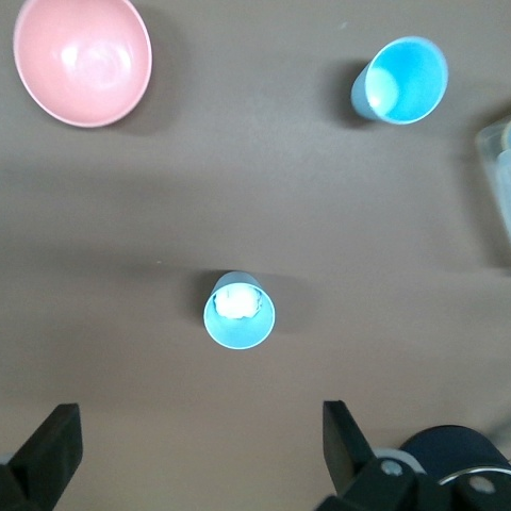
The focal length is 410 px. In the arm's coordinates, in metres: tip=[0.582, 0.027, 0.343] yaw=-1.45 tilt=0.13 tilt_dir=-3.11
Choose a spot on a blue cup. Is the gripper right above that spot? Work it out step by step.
Blue cup: pixel (399, 87)
Going straight down, the gripper lands at: (221, 237)
Offset right in the picture ≈ 0.201 m
Offset up in the picture ≈ 0.169 m
Picture right, in the arm's axes = (cos(yaw), sin(yaw)) = (cos(-1.45), sin(-1.45)) = (0.121, -0.993)
Picture up, in the arm's axes = (-sin(yaw), cos(yaw)) = (0.993, 0.121)
Move = offset right × picture right + offset up × picture up = 0.201 × (0.121, -0.993) + 0.169 × (0.993, 0.121) = (0.192, -0.179) m
Goal = tip + move = (0.582, 0.027) + (0.192, -0.179) = (0.774, -0.152) m
Distance to move = √(0.192² + (-0.179)²) = 0.262 m
Lined up (within 0.02 m)? 0.262 ≥ 0.02, so no
